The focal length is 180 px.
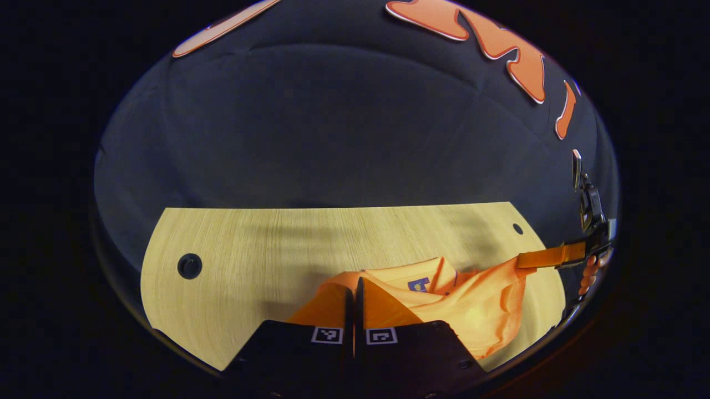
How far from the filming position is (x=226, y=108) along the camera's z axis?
144mm

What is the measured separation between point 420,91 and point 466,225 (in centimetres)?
36.1

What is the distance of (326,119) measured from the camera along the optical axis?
0.198 metres

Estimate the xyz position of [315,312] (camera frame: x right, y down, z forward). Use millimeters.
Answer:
(-22, 71, 81)

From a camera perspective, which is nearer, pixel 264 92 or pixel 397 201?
pixel 264 92

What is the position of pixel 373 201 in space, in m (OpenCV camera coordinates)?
(0.036, -0.003, 0.348)

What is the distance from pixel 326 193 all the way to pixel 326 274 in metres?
0.154

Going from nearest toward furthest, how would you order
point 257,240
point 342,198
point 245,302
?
1. point 245,302
2. point 257,240
3. point 342,198

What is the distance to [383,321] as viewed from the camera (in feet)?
0.239

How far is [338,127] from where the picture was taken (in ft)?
0.690

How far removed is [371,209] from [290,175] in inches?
7.35

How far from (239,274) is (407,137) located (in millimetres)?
346

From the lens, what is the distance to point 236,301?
171 mm

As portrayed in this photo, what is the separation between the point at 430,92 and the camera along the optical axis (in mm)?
182

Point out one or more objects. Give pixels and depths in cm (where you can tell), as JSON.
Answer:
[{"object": "pale wooden table", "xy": [249, 249], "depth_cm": 24.5}, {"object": "orange shirt", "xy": [471, 310]}, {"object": "small dark label", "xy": [419, 284], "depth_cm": 23.7}, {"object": "dark booth wall", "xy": [333, 127], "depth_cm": 20.9}]

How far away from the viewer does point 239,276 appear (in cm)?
20.3

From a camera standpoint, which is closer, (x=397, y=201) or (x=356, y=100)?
(x=356, y=100)

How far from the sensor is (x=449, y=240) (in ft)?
1.089
